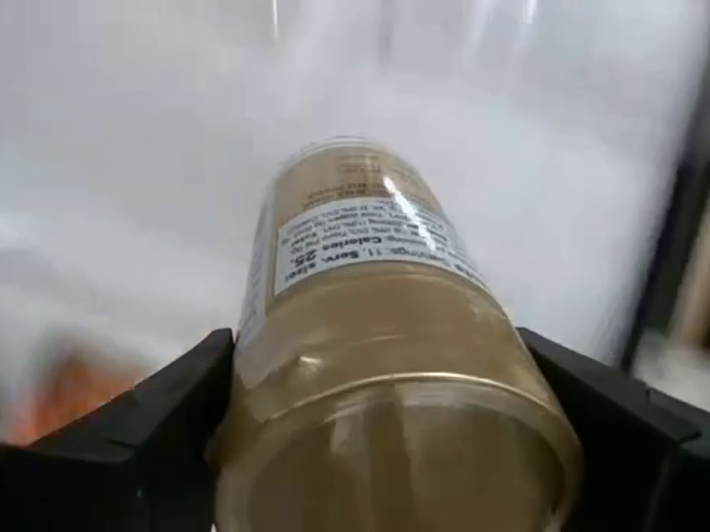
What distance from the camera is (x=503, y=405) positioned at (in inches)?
2.97

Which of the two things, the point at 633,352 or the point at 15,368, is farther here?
the point at 633,352

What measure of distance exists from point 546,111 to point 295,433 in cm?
34.6

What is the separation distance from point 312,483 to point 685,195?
37.8cm

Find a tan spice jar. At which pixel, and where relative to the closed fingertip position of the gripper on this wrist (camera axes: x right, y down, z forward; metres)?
(361, 297), offset (-0.005, -0.013, -0.023)

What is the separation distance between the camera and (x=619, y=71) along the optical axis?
1.183 feet

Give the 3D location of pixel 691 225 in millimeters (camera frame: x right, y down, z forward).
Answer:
(237, -29, 348)

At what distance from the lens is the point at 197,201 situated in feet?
1.072

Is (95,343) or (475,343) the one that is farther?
(95,343)

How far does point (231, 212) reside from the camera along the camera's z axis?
1.077 feet

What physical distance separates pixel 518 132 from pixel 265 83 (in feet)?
0.602

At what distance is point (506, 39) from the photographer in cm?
35.4

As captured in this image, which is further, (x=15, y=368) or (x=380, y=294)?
(x=15, y=368)

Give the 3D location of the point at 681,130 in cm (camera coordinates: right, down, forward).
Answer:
(23.9, -9.9, 36.1)

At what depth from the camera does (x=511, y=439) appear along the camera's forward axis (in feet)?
0.251

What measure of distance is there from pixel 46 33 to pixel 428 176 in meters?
0.285

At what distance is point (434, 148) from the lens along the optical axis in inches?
13.55

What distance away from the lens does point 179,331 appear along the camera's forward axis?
0.320 m
